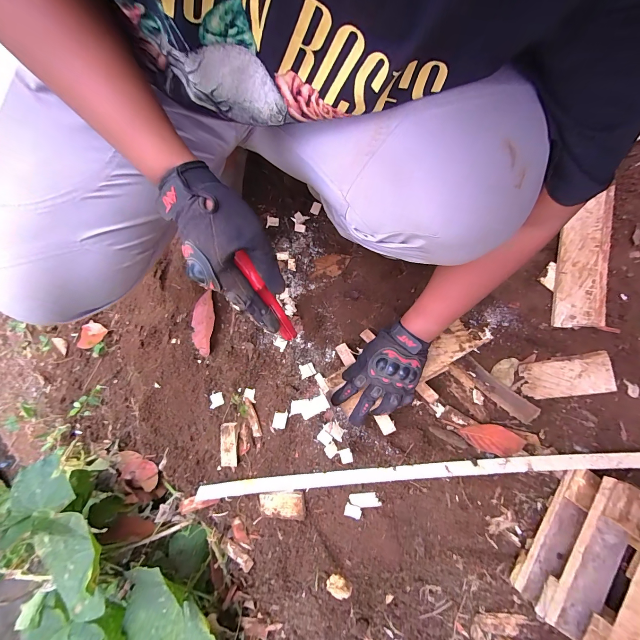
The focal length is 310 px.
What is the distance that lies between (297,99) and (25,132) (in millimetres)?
294

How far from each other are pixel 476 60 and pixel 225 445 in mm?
688

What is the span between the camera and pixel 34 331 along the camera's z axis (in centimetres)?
128.6

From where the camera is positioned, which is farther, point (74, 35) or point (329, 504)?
point (329, 504)

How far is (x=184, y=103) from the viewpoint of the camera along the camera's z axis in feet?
1.10

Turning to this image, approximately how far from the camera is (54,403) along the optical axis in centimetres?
117.9

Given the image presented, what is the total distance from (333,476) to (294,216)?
0.56 meters

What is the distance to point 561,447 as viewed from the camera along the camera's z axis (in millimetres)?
588

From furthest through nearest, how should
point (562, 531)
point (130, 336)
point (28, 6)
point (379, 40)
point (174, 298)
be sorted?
point (130, 336) → point (174, 298) → point (562, 531) → point (28, 6) → point (379, 40)

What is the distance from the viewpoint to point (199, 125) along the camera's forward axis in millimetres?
395

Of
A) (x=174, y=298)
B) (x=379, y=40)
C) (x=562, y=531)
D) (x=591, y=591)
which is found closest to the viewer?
(x=379, y=40)

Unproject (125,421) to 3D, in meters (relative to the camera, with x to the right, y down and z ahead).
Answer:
(-0.480, 0.250, 0.756)

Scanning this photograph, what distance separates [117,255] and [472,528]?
2.434 feet

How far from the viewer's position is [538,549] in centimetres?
52.9

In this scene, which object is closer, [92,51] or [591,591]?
[92,51]

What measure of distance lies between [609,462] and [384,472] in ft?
1.30

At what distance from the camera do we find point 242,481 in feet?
2.04

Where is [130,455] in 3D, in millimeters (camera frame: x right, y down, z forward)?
(-444, 319, 719)

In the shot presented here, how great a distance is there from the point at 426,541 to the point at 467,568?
8.0cm

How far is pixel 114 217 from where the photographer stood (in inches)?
14.42

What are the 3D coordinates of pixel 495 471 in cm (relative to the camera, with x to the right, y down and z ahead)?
(32.4, 27.8, 56.5)

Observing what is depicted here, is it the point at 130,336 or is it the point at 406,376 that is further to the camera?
the point at 130,336

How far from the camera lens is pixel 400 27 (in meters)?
0.19
